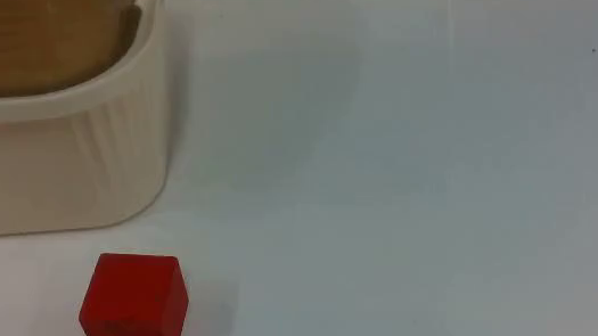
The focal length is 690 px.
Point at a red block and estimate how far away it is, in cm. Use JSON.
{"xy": [134, 303], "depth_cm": 40.8}
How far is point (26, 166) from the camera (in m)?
0.440
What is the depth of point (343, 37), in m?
0.671
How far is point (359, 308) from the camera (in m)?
0.464
